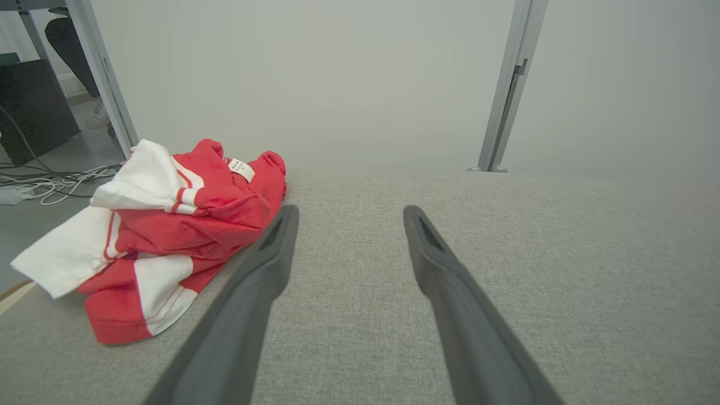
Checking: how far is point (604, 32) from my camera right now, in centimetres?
55.1 cm
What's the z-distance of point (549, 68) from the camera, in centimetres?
60.1 cm
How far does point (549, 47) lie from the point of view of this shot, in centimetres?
58.1 cm
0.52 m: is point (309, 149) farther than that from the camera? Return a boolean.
true
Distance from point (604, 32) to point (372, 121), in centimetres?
53.2 cm
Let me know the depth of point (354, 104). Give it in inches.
26.9 in
